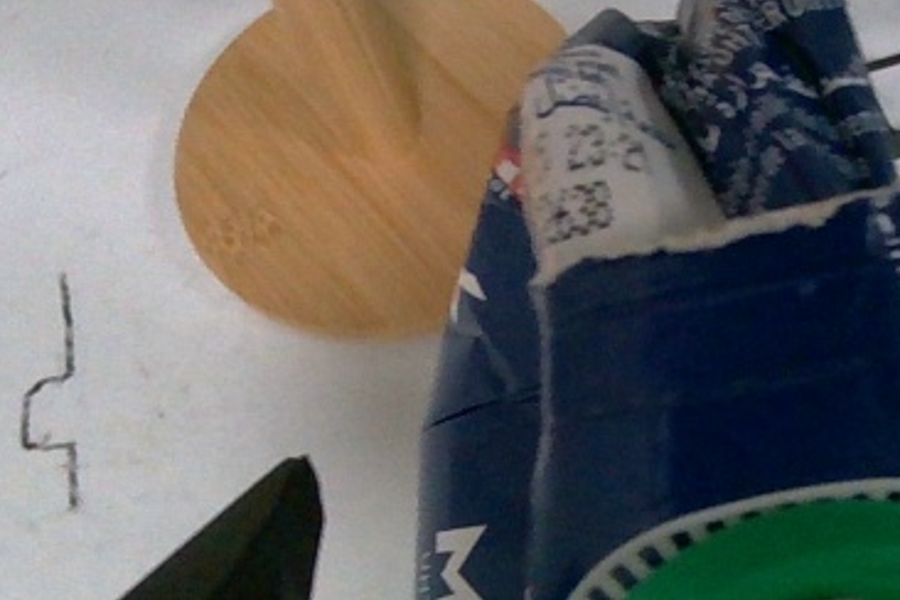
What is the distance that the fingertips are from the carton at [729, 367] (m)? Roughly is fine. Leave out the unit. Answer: 0.04
